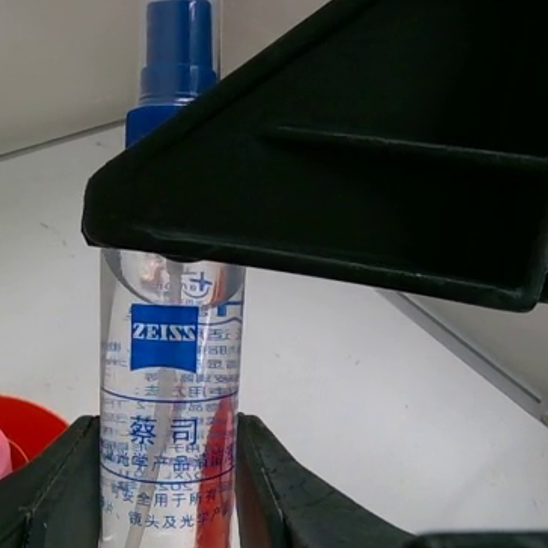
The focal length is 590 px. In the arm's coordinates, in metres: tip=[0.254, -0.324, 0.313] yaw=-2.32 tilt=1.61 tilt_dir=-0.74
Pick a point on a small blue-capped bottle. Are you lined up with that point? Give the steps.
Small blue-capped bottle: at (171, 316)
Where the gripper would land if lowered straight down: (171, 426)
Error right in the image: about -0.007 m
Error up in the image: about -0.004 m
Image right, in the arm's axes = (cos(yaw), sin(yaw)) = (cos(-2.32), sin(-2.32)) = (-0.681, -0.732)
Image up, in the arm's axes = (-sin(yaw), cos(yaw)) = (0.732, -0.681)
Move = error right * image right + error up * image up = -0.007 * (-0.681, -0.732) + (-0.004) * (0.732, -0.681) = (0.002, 0.008) m
Target = tip + move = (0.254, -0.324) + (0.002, 0.008) = (0.256, -0.316) m
Distance to move = sqrt(0.002^2 + 0.008^2) = 0.008 m
Lined up (within 0.02 m)? 0.008 < 0.02, so yes
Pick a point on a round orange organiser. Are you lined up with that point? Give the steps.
Round orange organiser: at (30, 427)
Where the gripper would land if lowered straight down: (171, 426)
Error right in the image: about -0.058 m
Error up in the image: about 0.140 m
Image right, in the arm's axes = (cos(yaw), sin(yaw)) = (cos(-2.32), sin(-2.32)) = (-0.681, -0.732)
Image up, in the arm's axes = (-sin(yaw), cos(yaw)) = (0.732, -0.681)
Move = error right * image right + error up * image up = -0.058 * (-0.681, -0.732) + 0.140 * (0.732, -0.681) = (0.142, -0.053) m
Target = tip + move = (0.254, -0.324) + (0.142, -0.053) = (0.396, -0.377) m
Distance to move = sqrt(0.142^2 + (-0.053)^2) = 0.152 m
Lined up (within 0.02 m)? 0.152 >= 0.02, so no
